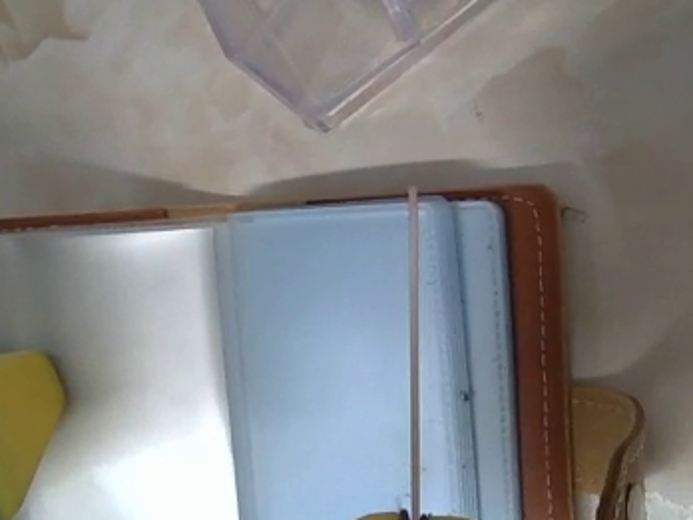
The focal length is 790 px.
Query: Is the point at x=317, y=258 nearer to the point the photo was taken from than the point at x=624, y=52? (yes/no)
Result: no
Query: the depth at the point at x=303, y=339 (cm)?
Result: 17.1 cm
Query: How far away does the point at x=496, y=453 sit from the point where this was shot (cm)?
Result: 15.1 cm
